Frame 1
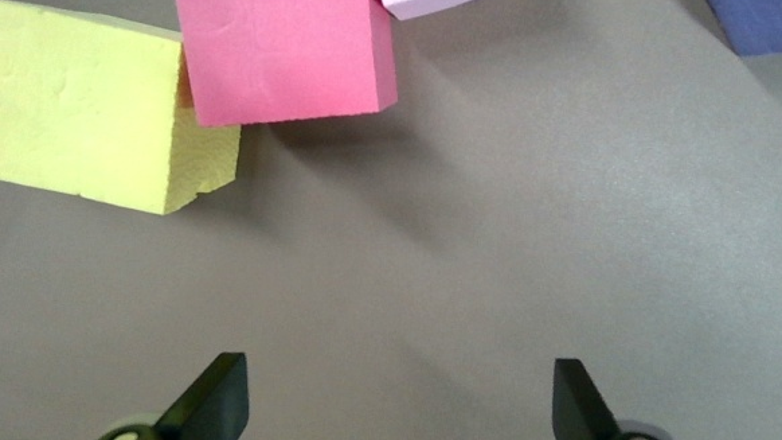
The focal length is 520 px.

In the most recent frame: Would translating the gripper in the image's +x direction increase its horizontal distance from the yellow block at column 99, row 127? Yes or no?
Yes.

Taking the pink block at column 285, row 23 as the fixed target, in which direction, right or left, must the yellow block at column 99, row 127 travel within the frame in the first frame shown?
right

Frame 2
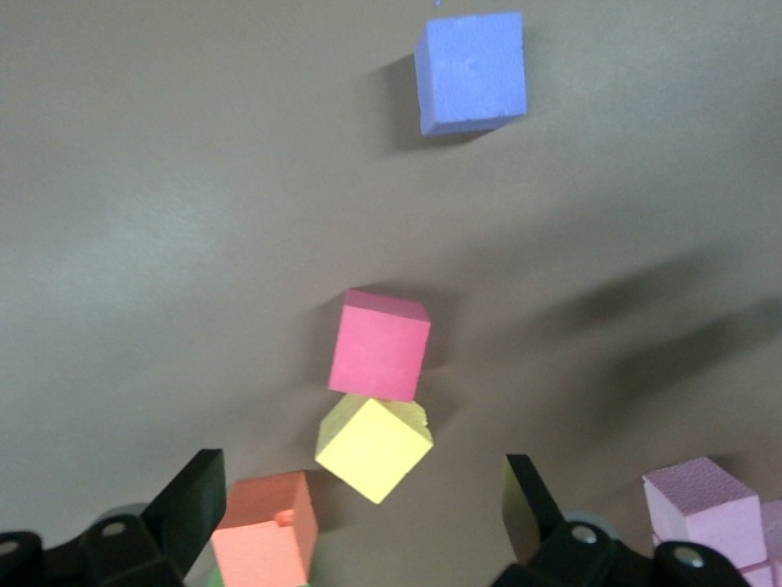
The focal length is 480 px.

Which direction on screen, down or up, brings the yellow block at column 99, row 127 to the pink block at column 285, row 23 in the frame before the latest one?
up

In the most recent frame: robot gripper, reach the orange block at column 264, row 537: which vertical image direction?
down

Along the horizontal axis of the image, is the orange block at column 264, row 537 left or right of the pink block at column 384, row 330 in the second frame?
left

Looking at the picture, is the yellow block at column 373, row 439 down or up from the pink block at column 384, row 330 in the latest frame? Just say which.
down

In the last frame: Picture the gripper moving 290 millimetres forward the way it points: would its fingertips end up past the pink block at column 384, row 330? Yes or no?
Yes.

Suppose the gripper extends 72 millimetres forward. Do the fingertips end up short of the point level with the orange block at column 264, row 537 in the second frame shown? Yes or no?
Yes.

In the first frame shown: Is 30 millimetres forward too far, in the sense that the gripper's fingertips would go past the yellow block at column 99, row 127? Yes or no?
Yes.

